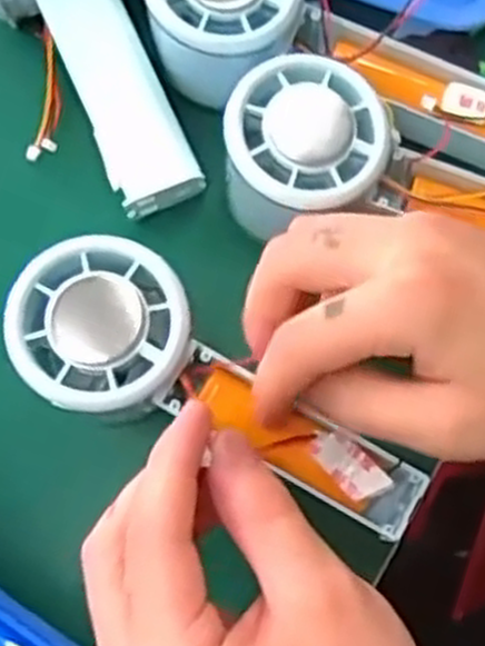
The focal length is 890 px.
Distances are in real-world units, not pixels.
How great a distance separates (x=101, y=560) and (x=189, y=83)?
201mm

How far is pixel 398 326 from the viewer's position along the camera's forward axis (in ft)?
0.84

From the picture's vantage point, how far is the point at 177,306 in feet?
0.99

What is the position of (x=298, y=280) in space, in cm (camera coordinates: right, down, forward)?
(1.9, -1.4, 28.8)

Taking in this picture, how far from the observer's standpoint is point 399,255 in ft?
0.86

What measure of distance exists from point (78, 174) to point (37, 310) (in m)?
0.14

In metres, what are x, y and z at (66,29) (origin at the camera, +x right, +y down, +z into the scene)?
(-0.066, -0.113, 0.353)

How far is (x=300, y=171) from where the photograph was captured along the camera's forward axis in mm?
306

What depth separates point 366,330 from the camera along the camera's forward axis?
0.861 feet

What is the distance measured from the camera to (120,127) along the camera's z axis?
1.154 ft

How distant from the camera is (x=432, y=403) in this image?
0.874ft

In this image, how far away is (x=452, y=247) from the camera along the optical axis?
26.3 cm

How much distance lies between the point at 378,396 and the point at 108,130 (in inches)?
6.10

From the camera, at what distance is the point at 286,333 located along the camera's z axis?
277mm

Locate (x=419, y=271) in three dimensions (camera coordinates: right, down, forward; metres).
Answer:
(0.052, -0.015, 0.252)

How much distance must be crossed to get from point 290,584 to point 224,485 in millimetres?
34
